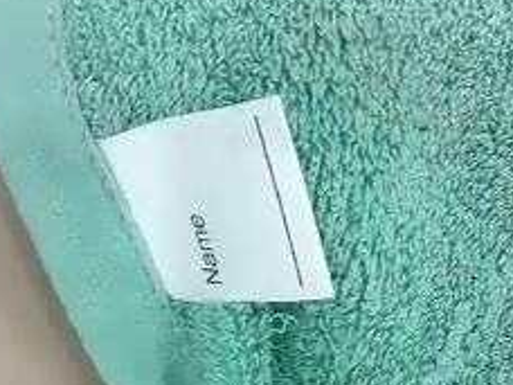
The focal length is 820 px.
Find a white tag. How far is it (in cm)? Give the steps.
Pixel: (212, 178)
Endpoints: (190, 115), (239, 300)
Size in the image = sqrt((239 - 190)^2 + (300 - 115)^2) = 191 px
Physical size: about 3.1 cm
Distance = focal length * physical size / size in the image = 820 * 3.1 / 191 = 13.3 cm
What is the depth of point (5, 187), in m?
0.13
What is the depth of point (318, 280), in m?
0.13
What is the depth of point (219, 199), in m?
0.13
